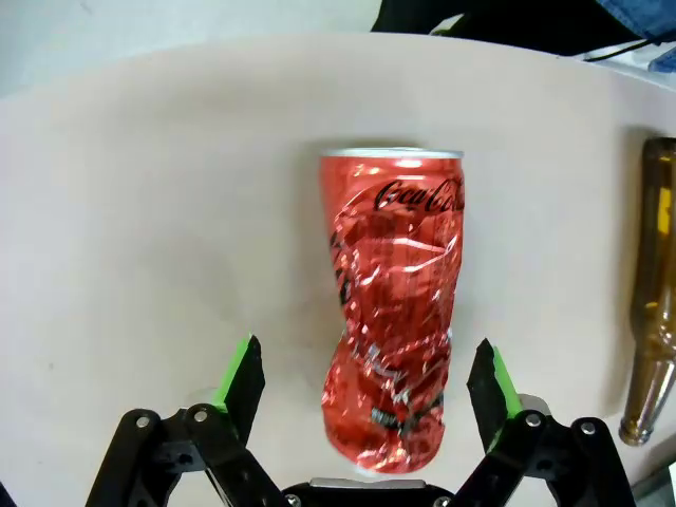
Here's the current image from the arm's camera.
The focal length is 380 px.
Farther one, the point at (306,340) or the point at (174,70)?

point at (306,340)

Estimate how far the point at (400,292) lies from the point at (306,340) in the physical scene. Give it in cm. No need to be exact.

6

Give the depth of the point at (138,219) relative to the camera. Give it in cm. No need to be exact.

14

